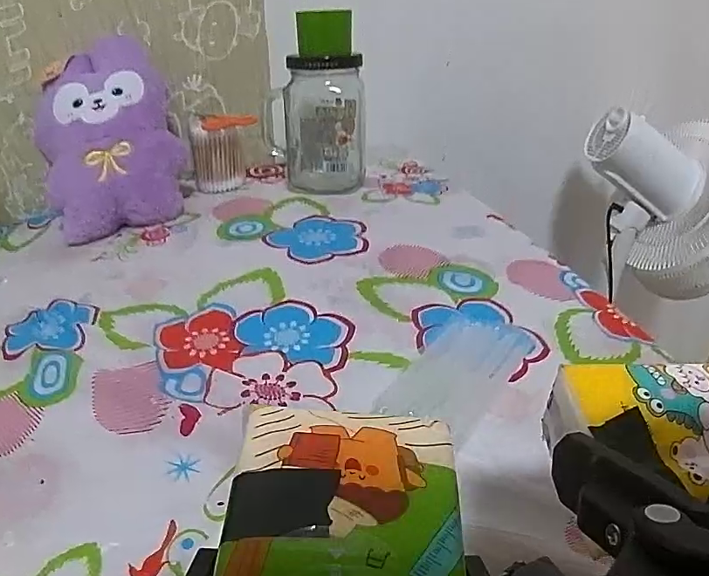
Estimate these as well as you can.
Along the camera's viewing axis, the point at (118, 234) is 47.1 centimeters out.
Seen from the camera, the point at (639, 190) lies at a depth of 64.8 centimeters.
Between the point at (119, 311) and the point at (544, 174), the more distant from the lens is the point at (544, 174).
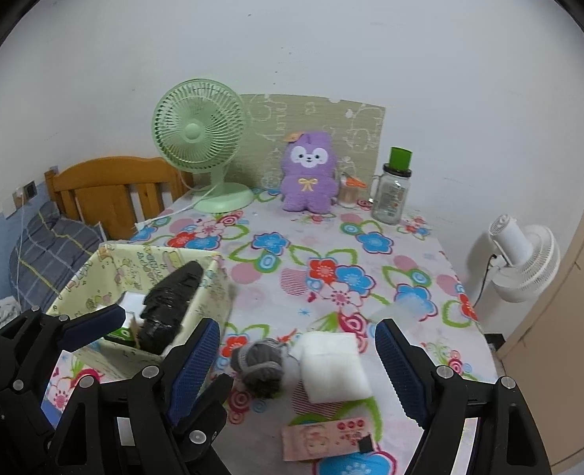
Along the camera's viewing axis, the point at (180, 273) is 21.9 centimeters out.
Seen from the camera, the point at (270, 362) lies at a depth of 22.4 centimeters.
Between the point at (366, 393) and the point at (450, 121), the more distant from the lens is the point at (450, 121).
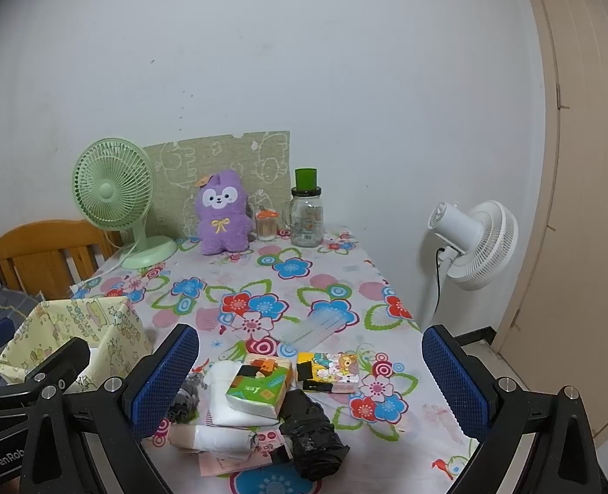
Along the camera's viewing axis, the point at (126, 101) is 56.0 centimeters out.
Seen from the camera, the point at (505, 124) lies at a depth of 70.5 centimeters.
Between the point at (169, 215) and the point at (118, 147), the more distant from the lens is the point at (169, 215).
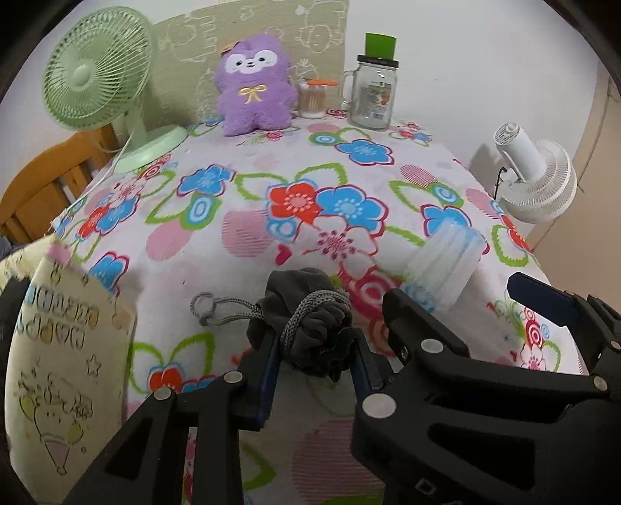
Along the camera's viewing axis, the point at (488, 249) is 19.9 centimeters out.
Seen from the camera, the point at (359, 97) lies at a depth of 32.6 centimeters.
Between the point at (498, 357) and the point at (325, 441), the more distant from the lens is the point at (498, 357).
